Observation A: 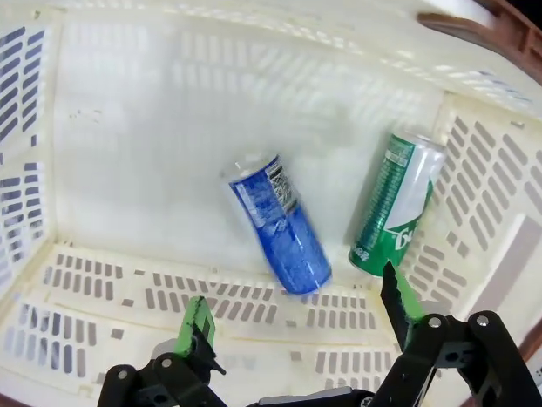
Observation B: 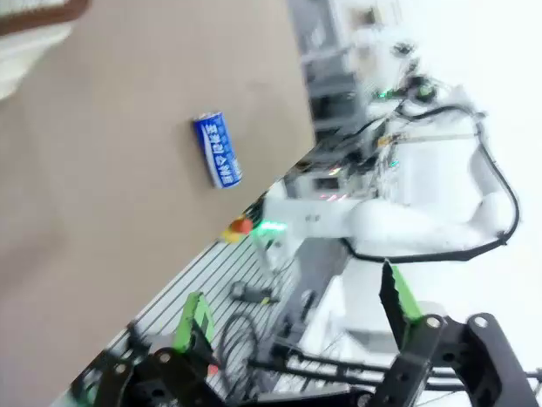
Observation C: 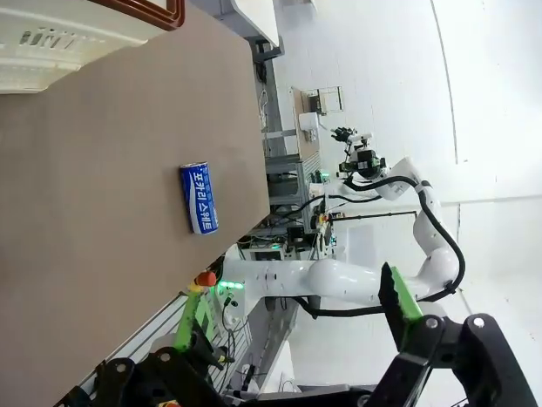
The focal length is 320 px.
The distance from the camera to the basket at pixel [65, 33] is 0.17 m.
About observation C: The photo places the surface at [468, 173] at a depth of 3.62 m.
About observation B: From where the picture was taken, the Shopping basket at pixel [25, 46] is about 0.15 m away.
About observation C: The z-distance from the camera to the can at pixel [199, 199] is 0.57 m.
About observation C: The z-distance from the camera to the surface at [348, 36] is 3.60 m.
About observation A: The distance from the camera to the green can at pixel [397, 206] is 0.25 m.
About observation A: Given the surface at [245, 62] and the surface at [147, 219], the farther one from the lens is the surface at [147, 219].
